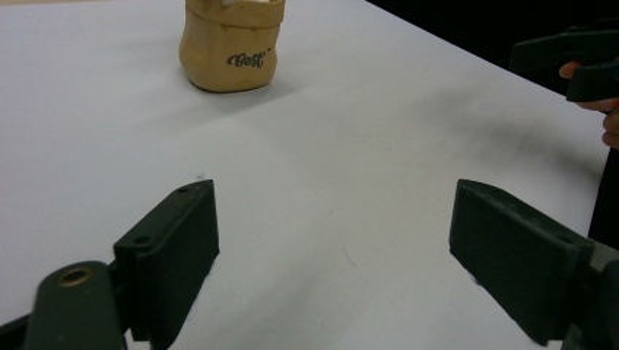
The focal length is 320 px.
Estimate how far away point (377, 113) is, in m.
0.313
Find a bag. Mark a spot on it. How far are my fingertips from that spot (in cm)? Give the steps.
Where the fingertips would meet: at (336, 196), depth ≈ 11.4 cm
Bag: at (229, 48), depth ≈ 24.6 cm
Forward = object depth − fingertip depth = 24.6 − 11.4 = 13.2 cm
Right of the fingertips ≈ -7.1 cm
Down from the fingertips ≈ -10.6 cm
Straight-line distance = √(forward² + right² + down²) = √(13.2² + (-7.1)² + (-10.6)²) = 18.4 cm
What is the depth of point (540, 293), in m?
0.067
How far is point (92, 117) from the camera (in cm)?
21.9
